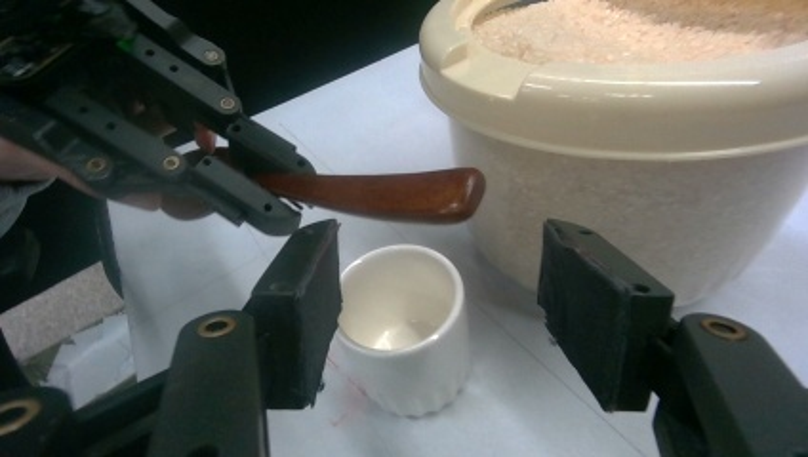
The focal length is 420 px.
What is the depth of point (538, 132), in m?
0.15
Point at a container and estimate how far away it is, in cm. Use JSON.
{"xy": [652, 153], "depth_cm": 13.6}
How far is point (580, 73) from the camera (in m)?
0.14
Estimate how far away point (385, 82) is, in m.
0.52
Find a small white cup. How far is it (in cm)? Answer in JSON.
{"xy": [403, 334], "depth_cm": 24.5}
